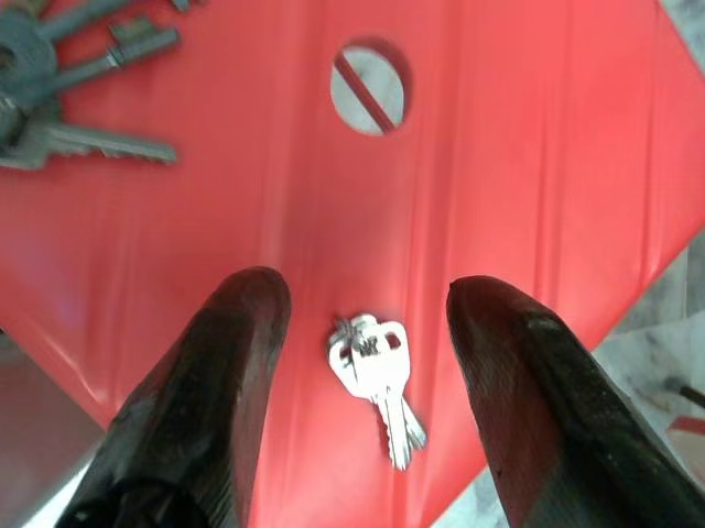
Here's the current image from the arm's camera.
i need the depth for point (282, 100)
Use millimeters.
130 mm

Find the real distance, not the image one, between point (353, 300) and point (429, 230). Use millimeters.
35 mm

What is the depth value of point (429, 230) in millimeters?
145 mm

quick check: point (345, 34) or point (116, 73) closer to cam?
point (116, 73)

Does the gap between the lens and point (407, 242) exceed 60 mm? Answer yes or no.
yes

